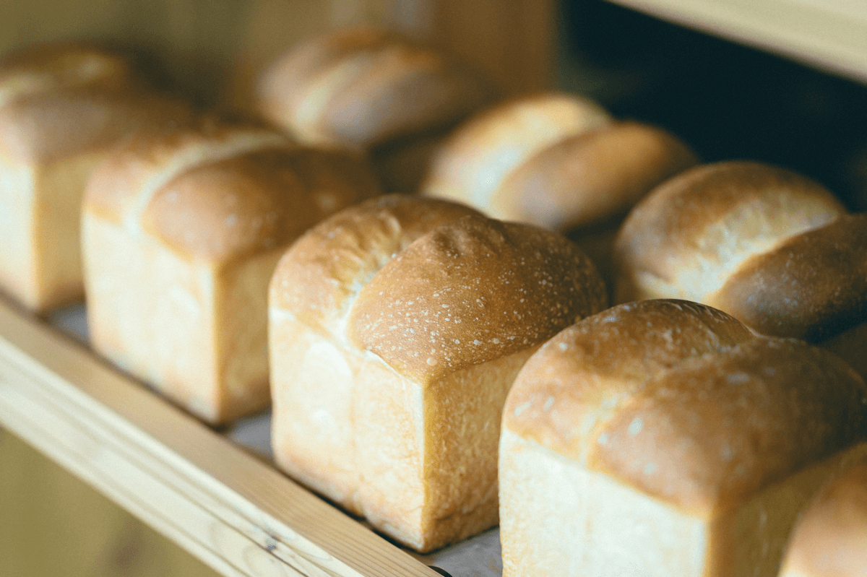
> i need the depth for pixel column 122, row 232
0.893 metres.
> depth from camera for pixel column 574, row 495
0.664 metres.
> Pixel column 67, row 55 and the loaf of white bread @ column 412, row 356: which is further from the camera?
Pixel column 67, row 55.
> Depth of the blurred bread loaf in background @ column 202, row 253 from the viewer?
0.841 metres.
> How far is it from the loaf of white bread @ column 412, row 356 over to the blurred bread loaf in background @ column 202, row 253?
0.176 metres.
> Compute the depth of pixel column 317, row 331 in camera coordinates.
0.776 metres.
